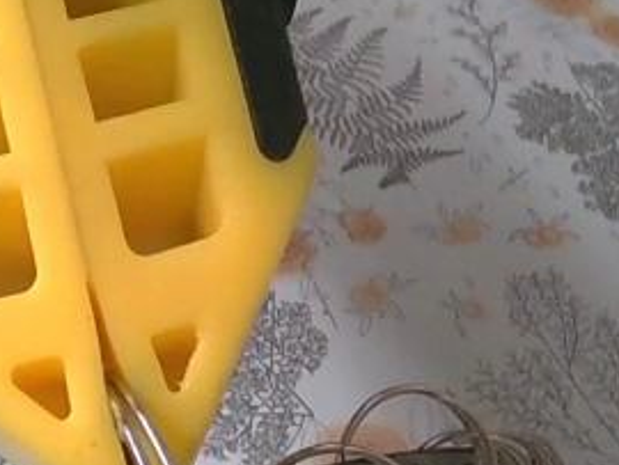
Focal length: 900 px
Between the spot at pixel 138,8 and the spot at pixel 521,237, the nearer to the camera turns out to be the spot at pixel 138,8.
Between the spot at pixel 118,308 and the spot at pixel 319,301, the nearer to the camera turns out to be the spot at pixel 118,308.
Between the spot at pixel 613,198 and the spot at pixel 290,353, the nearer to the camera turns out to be the spot at pixel 290,353.
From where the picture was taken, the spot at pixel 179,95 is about 93 millimetres away.
